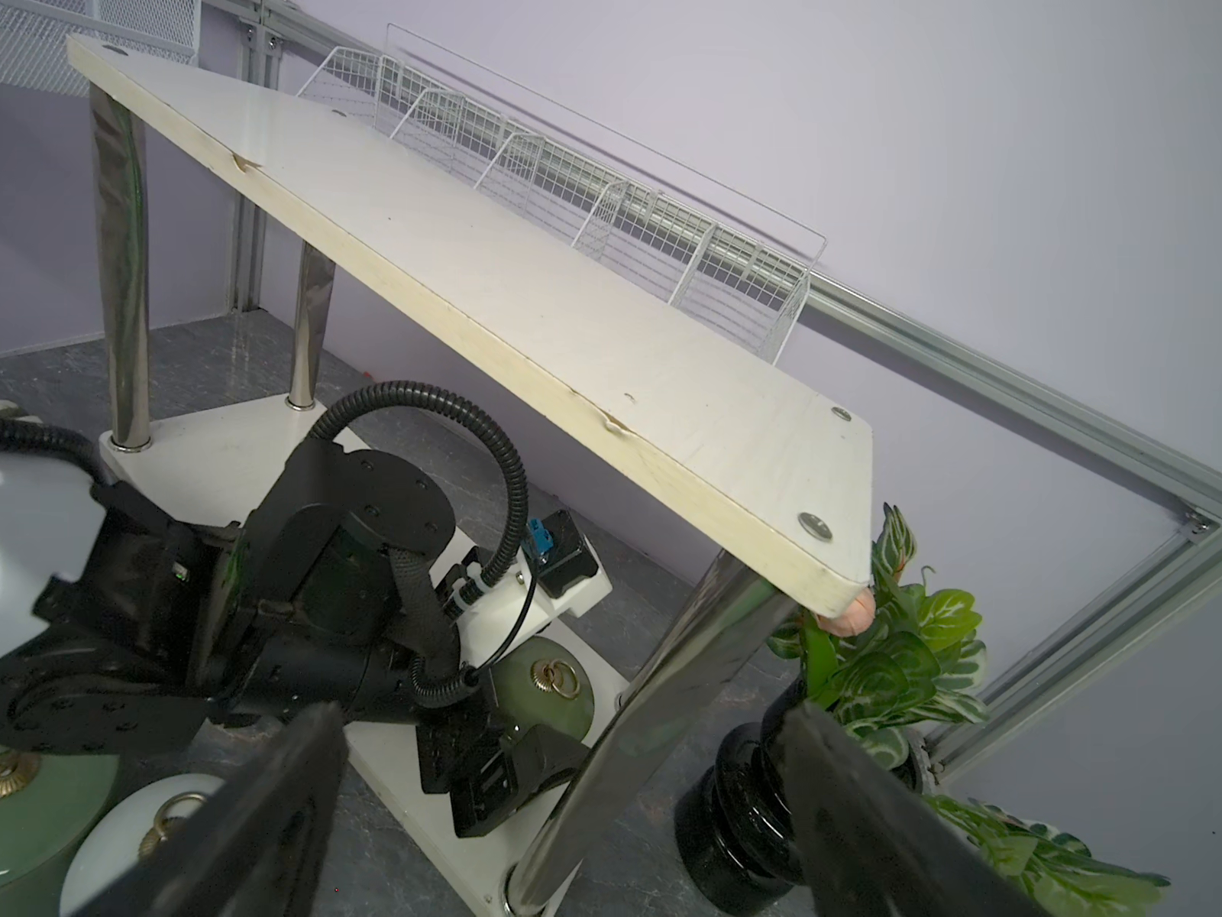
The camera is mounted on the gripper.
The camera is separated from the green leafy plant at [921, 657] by 10.6 inches.
